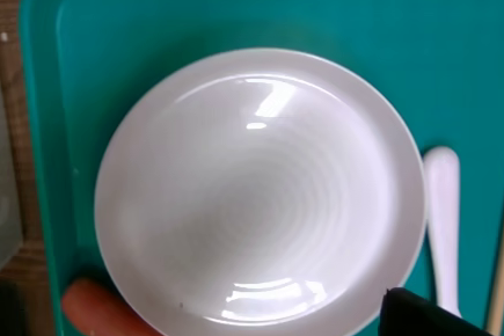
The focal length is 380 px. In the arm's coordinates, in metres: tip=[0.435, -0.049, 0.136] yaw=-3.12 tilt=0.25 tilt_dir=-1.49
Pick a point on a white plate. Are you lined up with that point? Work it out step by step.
White plate: at (262, 189)
Where the gripper would land: (204, 180)
Offset right in the picture ≈ 0.036 m
Offset up in the picture ≈ -0.005 m
Picture right, in the arm's axes = (cos(yaw), sin(yaw)) = (cos(-3.12), sin(-3.12)) = (-1.000, -0.022)
Picture up, in the arm's axes = (-sin(yaw), cos(yaw)) = (0.022, -1.000)
Move = offset right × picture right + offset up × picture up = 0.036 × (-1.000, -0.022) + (-0.005) × (0.022, -1.000) = (-0.036, 0.004) m
New position = tip + move = (0.435, -0.049) + (-0.036, 0.004) = (0.399, -0.045) m
Length of the move = √((-0.036)² + 0.004²) = 0.036 m
Lined up (within 0.02 m)? 0.036 ≥ 0.02, so no
